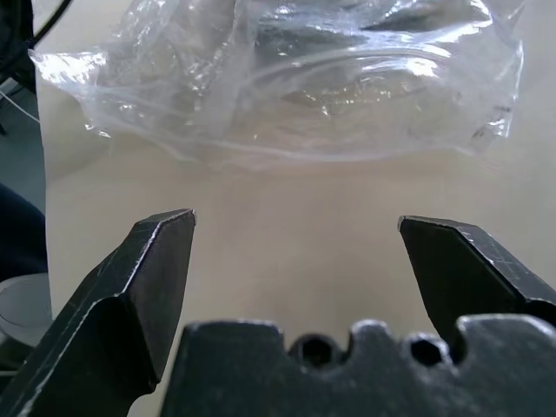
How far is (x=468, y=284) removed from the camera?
0.07m

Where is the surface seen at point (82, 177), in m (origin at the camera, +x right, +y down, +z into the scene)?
(-0.117, -0.019, 0.209)

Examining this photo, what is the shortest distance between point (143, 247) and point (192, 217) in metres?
0.03

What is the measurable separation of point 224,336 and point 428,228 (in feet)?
0.20

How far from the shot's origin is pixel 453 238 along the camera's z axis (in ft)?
0.24

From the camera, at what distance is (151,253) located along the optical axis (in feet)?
0.23

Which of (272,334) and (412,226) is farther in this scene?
(412,226)

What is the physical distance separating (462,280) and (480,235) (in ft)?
0.03

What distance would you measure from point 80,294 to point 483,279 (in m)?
0.07

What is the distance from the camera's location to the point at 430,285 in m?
0.09

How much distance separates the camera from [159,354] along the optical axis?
68 millimetres

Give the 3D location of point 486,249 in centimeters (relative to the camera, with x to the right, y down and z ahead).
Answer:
(4.3, 0.8, 6.8)

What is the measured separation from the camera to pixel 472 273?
6.9 cm

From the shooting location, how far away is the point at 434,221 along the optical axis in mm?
85

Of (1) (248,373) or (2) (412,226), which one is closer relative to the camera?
(1) (248,373)

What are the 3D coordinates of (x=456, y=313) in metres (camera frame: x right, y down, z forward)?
(0.040, 0.023, 0.074)

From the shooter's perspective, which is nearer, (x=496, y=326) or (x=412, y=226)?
(x=496, y=326)

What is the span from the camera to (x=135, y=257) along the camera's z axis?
0.217 ft

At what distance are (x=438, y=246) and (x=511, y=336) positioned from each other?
32 mm

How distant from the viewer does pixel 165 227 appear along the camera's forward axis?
7.8 cm
